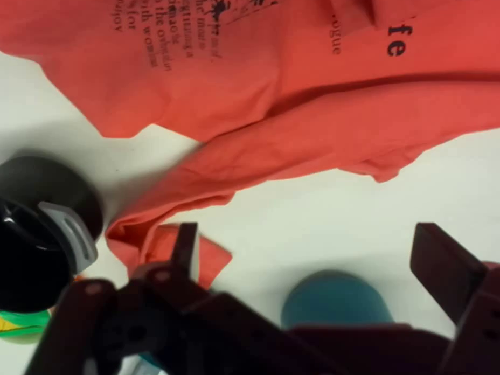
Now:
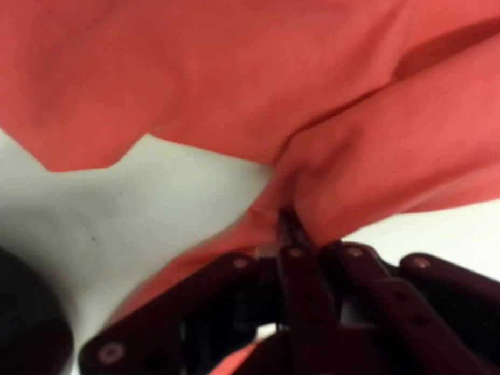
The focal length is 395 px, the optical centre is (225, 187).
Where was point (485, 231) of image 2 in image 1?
[319, 190]
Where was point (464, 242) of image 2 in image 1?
[308, 194]
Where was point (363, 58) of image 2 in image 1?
[253, 101]
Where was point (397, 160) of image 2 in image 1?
[264, 149]
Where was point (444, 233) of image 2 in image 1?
[298, 188]
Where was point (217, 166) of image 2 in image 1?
[183, 139]
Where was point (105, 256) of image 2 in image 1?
[120, 178]
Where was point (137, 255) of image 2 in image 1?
[137, 180]
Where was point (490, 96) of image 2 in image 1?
[307, 126]
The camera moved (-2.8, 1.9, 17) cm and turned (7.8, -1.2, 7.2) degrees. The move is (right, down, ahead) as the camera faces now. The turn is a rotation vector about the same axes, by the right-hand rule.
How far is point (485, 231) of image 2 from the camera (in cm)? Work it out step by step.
Same point in image 1: (319, 190)
Lens distortion: small
Corrected for the turn = (319, 190) rotated by (-7.8, 1.2, -7.2) degrees = (332, 232)
Disparity in x = 332 - 485 = -153 px
Pixels from centre = 332 - 225 = 107 px
Depth = (focal length · move right - pixels from centre · move ahead) / disparity = (395 · (-2.8) - 107 · 17) / (-153) = (-1106 - 1819) / (-153) = -2925 / (-153) = 19.1 cm
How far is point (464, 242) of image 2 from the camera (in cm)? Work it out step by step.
Same point in image 1: (308, 194)
Lens distortion: small
Corrected for the turn = (308, 194) rotated by (-7.8, 1.2, -7.2) degrees = (321, 237)
Disparity in x = 321 - 464 = -143 px
Pixels from centre = 321 - 225 = 96 px
Depth = (focal length · move right - pixels from centre · move ahead) / disparity = (395 · (-2.8) - 96 · 17) / (-143) = (-1106 - 1632) / (-143) = -2738 / (-143) = 19.1 cm
